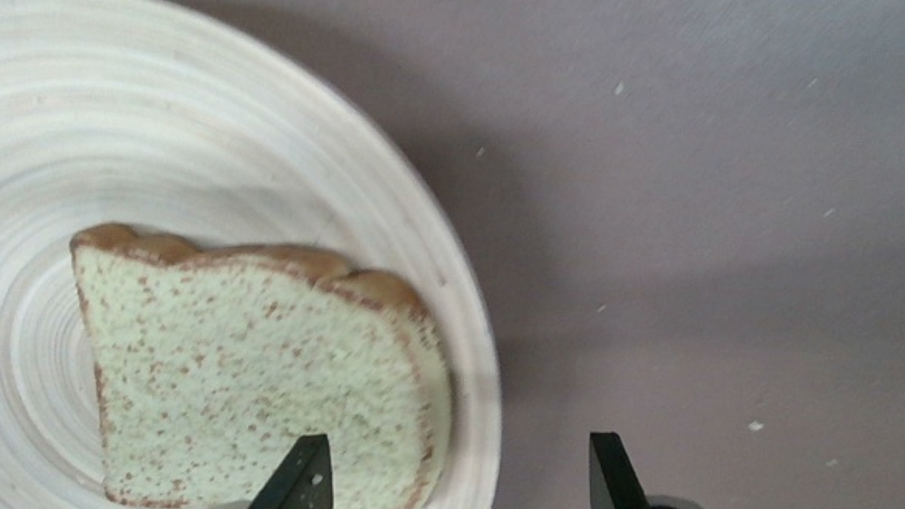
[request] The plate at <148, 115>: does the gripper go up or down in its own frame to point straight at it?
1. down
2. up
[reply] 2
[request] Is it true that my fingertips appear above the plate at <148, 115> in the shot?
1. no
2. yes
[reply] 1
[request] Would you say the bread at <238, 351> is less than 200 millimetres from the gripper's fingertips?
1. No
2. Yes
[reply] 2
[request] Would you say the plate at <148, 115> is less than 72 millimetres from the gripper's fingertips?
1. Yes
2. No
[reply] 2
